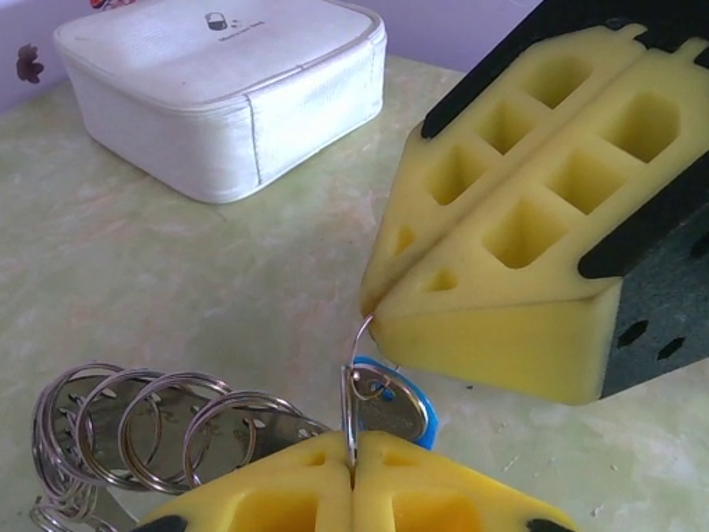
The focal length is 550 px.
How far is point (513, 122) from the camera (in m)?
0.097
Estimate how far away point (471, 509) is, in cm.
6.9
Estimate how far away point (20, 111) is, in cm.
57.2
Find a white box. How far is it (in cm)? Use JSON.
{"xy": [216, 82], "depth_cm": 42.6}
